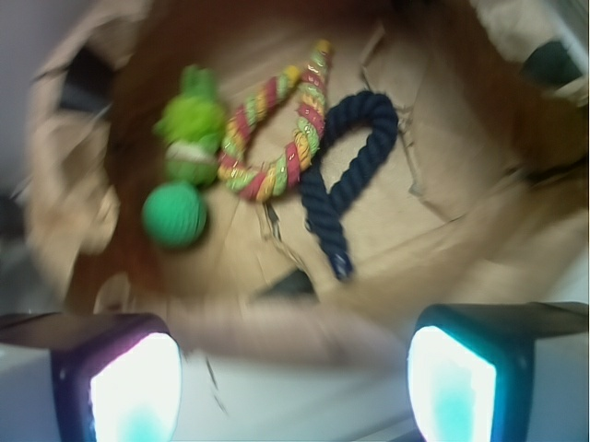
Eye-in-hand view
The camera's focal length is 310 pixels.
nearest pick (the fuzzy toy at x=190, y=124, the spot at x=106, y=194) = The spot at x=106, y=194
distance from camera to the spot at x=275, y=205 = 21.1 cm
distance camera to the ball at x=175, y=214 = 18.8 cm
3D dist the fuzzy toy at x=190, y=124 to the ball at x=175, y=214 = 5.7 cm
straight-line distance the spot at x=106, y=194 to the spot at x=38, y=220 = 3.2 cm
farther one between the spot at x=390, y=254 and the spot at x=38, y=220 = The spot at x=390, y=254
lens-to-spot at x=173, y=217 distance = 18.8 cm
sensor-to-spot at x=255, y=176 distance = 19.7 cm
